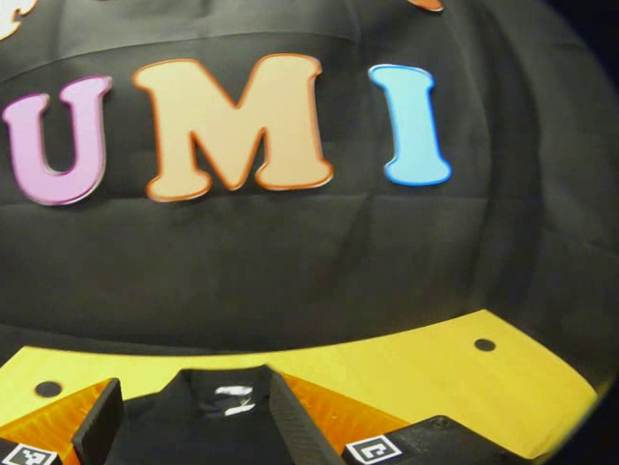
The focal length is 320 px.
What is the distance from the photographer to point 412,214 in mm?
570

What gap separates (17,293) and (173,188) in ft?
1.507

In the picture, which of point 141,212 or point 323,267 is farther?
point 323,267

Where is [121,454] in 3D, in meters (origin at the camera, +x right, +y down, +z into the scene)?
(-0.185, 0.309, 0.220)

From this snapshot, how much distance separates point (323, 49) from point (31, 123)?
62.8 cm

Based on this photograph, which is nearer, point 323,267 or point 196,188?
point 196,188

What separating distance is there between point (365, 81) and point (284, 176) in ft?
0.885

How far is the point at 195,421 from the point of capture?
1.023 ft

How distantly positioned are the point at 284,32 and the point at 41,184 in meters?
0.609

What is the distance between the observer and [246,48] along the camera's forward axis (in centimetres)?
47.5

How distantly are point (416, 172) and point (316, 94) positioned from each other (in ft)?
0.799

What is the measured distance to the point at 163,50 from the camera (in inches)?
17.40

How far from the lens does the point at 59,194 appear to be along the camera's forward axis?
0.436 meters

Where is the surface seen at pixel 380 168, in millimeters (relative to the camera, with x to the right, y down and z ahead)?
(141, -130, 556)

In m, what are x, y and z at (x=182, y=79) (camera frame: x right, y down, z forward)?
(-0.199, -0.316, 0.451)

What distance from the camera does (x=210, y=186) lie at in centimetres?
50.4

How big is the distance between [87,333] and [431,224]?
743 millimetres

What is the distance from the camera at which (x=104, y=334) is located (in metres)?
0.488

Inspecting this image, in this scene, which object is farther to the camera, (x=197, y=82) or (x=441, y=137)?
(x=441, y=137)

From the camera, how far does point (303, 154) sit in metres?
0.526

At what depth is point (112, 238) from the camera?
0.477m
